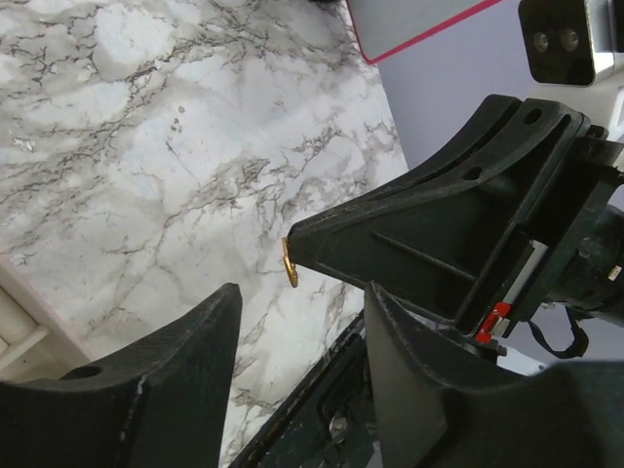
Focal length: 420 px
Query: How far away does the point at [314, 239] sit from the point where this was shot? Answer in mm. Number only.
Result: 171
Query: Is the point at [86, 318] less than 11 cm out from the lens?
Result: Nope.
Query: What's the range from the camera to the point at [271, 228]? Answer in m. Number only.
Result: 0.408
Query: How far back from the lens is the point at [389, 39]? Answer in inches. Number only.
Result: 18.4
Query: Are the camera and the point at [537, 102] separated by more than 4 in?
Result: Yep.
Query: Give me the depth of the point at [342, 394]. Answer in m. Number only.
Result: 0.452
